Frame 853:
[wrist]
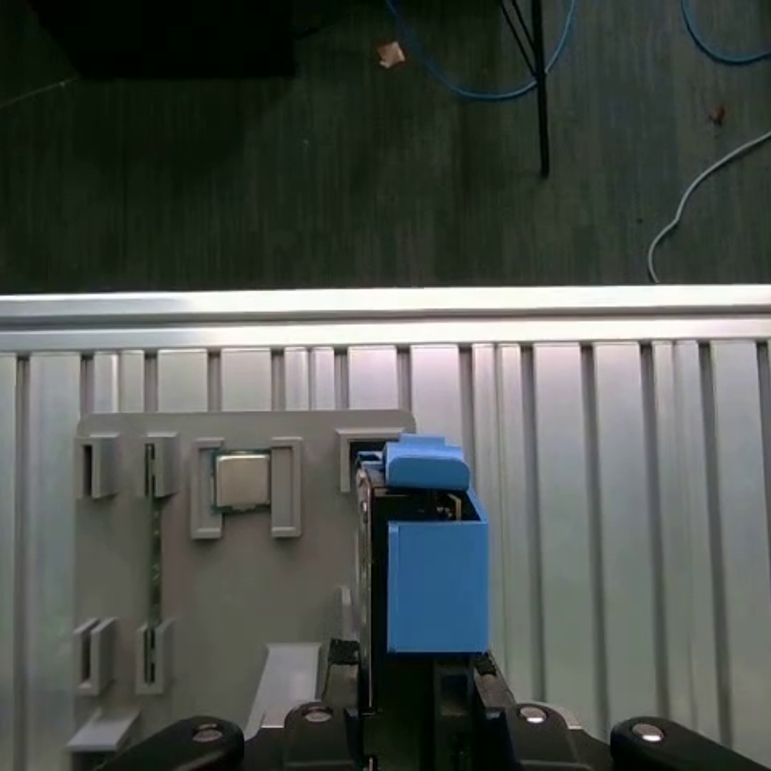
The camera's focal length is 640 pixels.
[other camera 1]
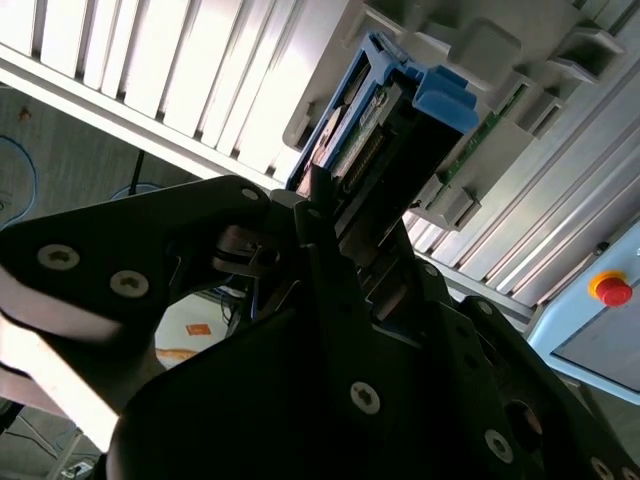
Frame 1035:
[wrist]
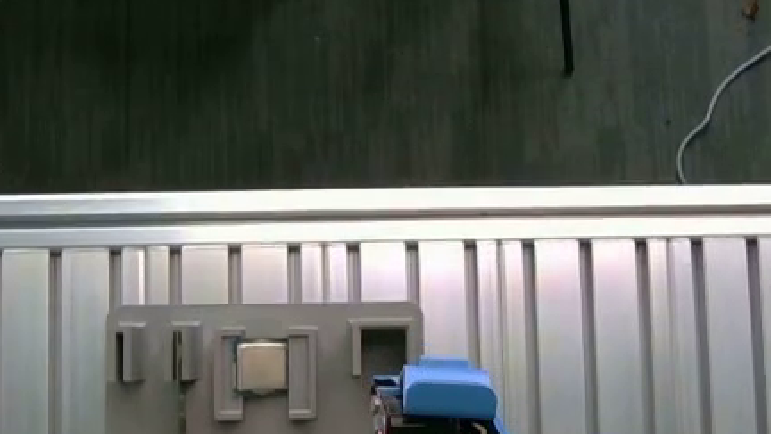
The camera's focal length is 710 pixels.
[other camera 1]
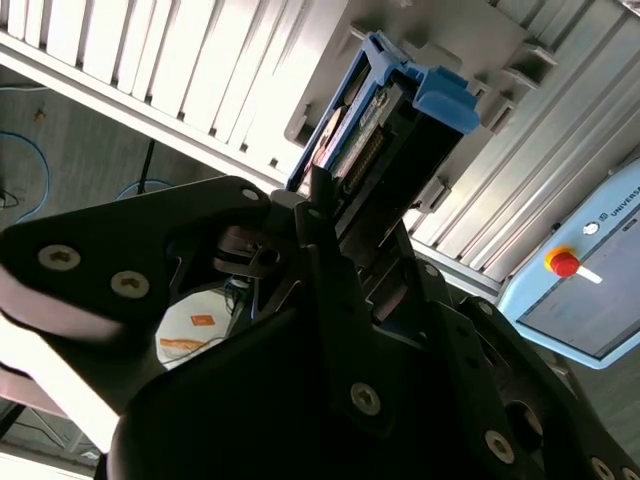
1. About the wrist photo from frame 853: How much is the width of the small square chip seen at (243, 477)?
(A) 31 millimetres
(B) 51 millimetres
A
